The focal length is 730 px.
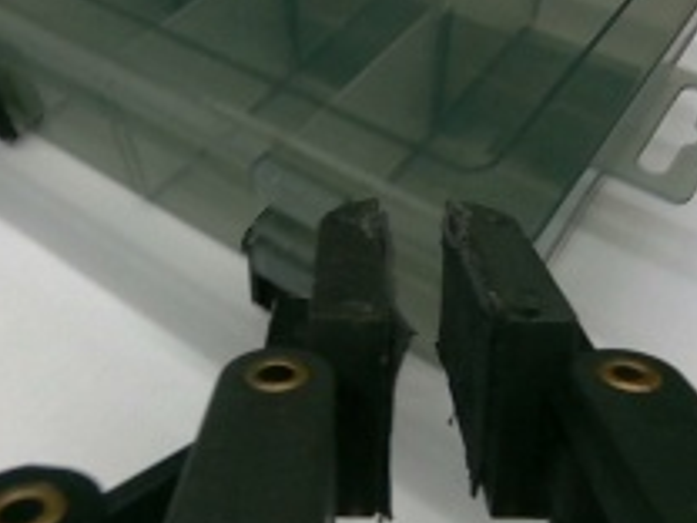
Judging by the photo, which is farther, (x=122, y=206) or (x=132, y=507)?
(x=122, y=206)

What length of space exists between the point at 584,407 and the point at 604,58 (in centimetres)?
10.4

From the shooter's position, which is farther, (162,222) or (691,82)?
(162,222)

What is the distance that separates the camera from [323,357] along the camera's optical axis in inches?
2.85

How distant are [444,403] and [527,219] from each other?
62 mm

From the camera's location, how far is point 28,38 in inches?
6.23

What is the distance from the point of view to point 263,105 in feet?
0.45

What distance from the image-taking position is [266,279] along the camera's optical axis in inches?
6.23

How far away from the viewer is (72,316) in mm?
168

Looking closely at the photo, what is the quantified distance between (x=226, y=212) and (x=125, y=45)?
4.2cm

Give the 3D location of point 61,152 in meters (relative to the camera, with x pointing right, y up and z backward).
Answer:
(-0.079, 0.030, -0.201)

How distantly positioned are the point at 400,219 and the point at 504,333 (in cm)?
3.7

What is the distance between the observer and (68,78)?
0.529 feet

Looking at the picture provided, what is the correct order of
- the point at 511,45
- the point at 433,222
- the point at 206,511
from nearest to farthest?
the point at 206,511 < the point at 433,222 < the point at 511,45

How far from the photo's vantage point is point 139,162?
17.3cm

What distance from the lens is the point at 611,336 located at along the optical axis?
16.4 cm

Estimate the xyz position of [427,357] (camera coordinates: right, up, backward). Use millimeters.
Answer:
(17, -20, -157)

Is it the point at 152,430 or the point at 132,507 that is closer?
the point at 132,507

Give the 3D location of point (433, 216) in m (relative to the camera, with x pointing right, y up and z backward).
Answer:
(0.012, 0.007, -0.104)

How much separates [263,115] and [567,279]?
84 mm

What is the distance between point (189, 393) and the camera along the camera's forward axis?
157 millimetres

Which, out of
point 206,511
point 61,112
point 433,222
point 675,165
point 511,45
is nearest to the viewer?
point 206,511

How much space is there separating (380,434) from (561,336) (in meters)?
0.02
